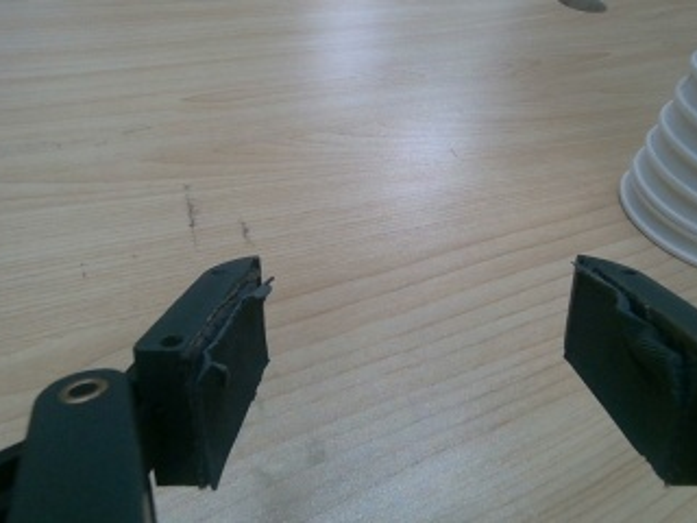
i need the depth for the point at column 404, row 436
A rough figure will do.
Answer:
0.15 meters
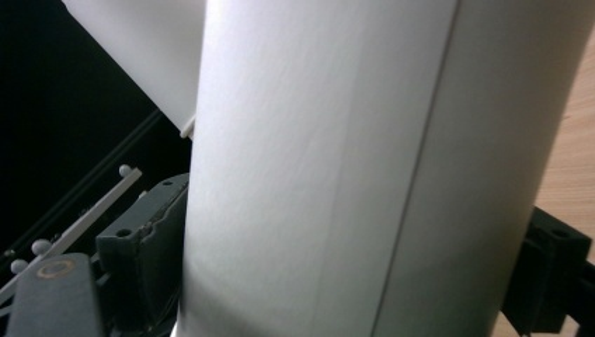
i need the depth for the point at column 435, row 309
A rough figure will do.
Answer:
0.06 meters
